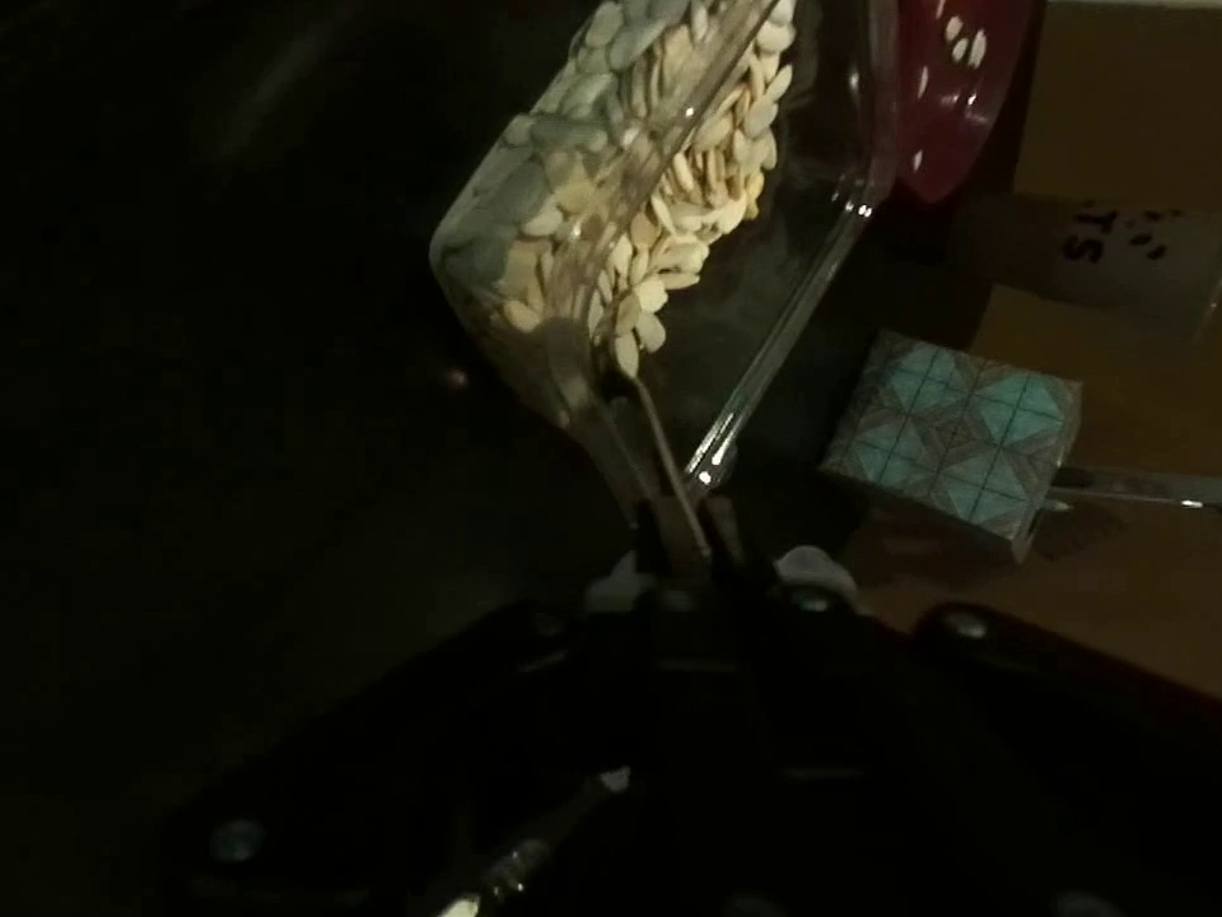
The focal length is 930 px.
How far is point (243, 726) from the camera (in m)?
0.289
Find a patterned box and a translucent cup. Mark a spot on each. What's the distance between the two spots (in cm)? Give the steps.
Patterned box: at (948, 432), depth ≈ 60.4 cm
Translucent cup: at (1157, 279), depth ≈ 61.1 cm
Gap across the image ≈ 17.2 cm
Depth gap = 61.1 - 60.4 = 0.7 cm
Total distance = sqrt(gap across the image^2 + depth gap^2) = sqrt(17.2^2 + 0.7^2) = 17.2 cm
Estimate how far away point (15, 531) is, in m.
0.208
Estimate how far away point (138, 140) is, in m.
0.198
